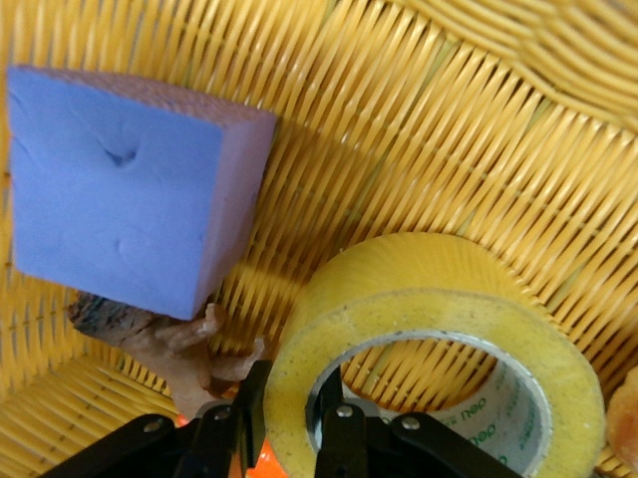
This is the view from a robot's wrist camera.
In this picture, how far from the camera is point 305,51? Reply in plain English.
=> Along the camera's viewing axis, point 305,51 is 138 mm out.
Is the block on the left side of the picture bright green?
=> No, the block on the left is blue.
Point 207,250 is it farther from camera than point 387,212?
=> No.
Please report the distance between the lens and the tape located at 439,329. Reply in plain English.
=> The estimated depth of the tape located at 439,329 from the camera is 109 mm.
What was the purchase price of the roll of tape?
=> The photo cannot tell.
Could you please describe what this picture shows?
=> The picture shows a yellow woven basket containing a blue block, a roll of yellowish tape, and a brown, branching object, with black gripper fingers reaching in from the bottom edge.
